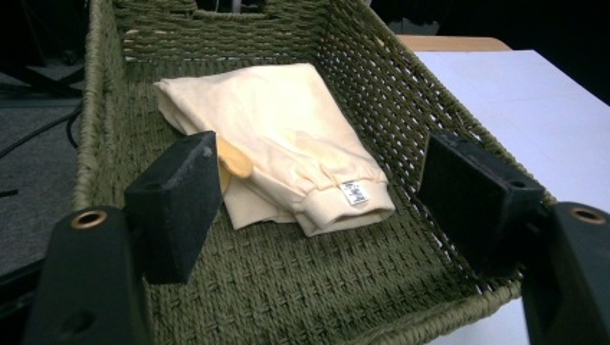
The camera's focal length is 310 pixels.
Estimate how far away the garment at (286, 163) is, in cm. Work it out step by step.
True span ≈ 18.7 cm
Edge pixels: (228, 72), (330, 232)
Apparent span = √((330 − 228)² + (232 − 72)²) = 190 px
Distance = focal length × true span ÷ apparent span = 310 × 18.7 ÷ 190 = 30.5 cm
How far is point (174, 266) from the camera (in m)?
0.08
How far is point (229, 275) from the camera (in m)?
0.24
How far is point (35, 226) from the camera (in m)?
0.88
